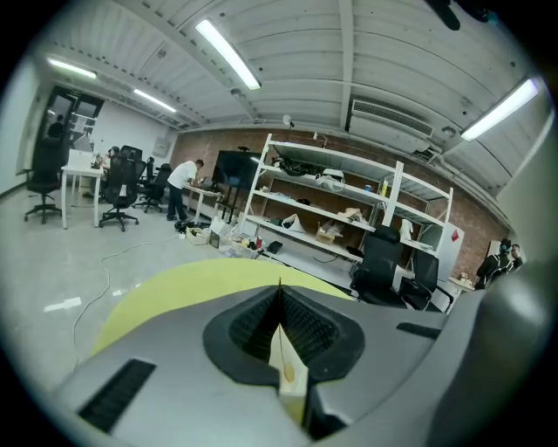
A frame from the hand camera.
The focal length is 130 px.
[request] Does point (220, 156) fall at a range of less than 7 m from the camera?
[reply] Yep
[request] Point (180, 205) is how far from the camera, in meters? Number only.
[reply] 2.598
